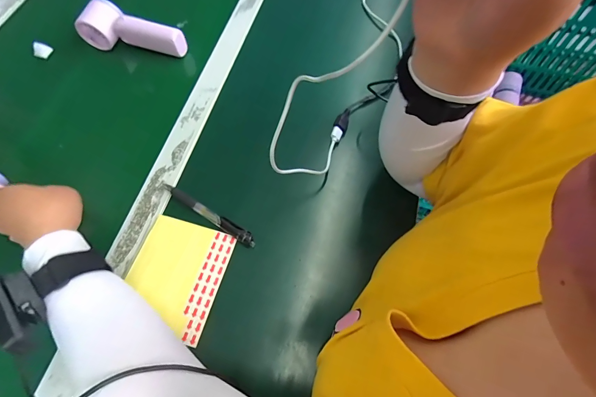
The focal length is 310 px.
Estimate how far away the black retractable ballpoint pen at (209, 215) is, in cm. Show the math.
Opposite edges: (164, 183), (254, 244)
Actual size across the line of sight ≈ 13.2 cm
Apparent size = √((254 − 164)² + (244 − 183)²) = 109 px
Depth = focal length × actual size ÷ apparent size = 310 × 13.2 ÷ 109 = 37.5 cm
